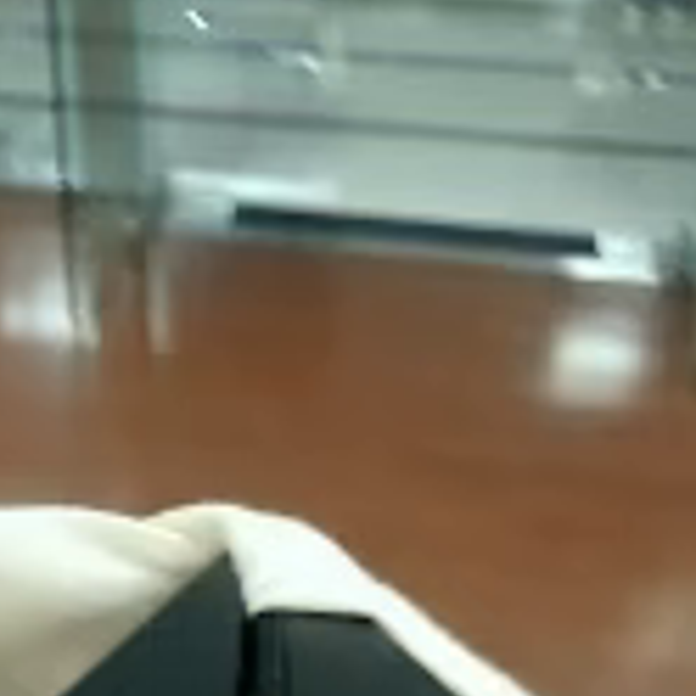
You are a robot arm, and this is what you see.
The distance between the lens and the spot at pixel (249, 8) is 1.27 m.
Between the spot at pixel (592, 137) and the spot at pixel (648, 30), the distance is 0.12 m.
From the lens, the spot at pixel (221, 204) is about 1.39 m away.
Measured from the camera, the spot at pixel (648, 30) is 1.23 m away.
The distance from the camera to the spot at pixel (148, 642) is 0.16 m.
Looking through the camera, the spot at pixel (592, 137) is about 1.30 m away.
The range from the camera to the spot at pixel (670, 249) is 1.34 m.
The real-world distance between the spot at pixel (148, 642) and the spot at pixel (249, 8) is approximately 1.18 m.
